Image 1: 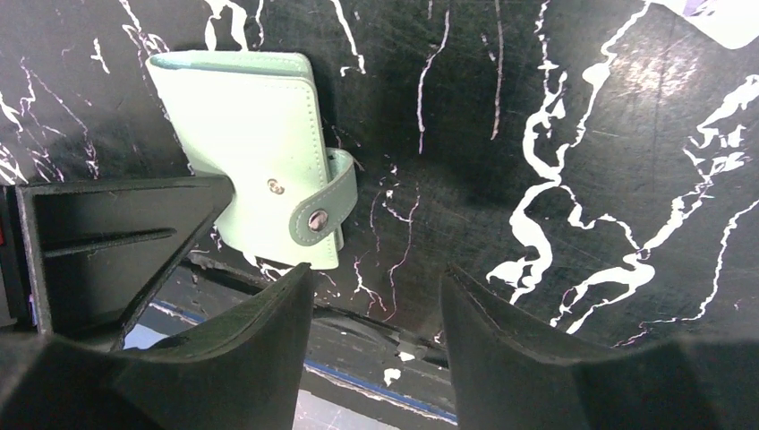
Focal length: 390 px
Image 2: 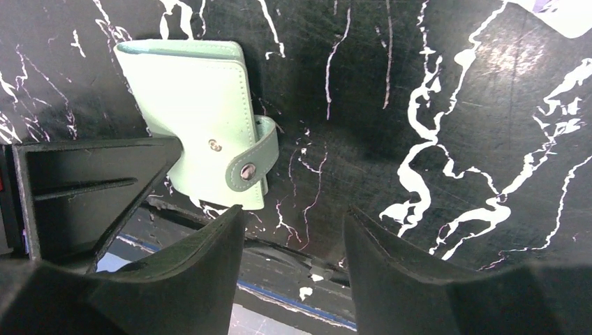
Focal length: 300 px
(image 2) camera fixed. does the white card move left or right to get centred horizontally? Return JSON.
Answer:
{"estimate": "left"}
